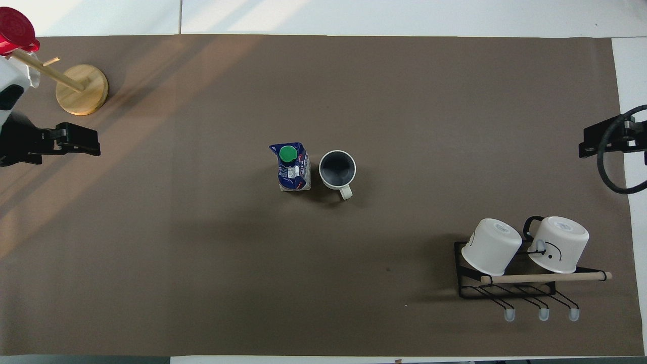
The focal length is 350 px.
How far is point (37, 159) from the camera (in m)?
0.536
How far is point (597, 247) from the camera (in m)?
0.841
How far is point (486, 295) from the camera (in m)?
0.819
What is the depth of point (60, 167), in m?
0.863
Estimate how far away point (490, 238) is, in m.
0.693
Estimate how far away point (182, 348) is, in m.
0.809
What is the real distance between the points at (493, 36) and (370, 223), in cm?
58.4
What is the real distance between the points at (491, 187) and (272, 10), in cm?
71.9
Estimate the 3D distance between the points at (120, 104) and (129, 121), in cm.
5.0
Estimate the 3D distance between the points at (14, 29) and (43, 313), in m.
0.627
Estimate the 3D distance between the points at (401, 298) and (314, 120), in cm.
48.4
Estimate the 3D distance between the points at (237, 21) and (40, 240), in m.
0.734
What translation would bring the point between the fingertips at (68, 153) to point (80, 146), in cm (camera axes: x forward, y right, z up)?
-7.0, 6.8, 0.4
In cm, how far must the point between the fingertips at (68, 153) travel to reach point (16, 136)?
14.4
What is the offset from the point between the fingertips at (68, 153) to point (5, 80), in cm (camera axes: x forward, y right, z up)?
-18.3, 6.9, 6.1
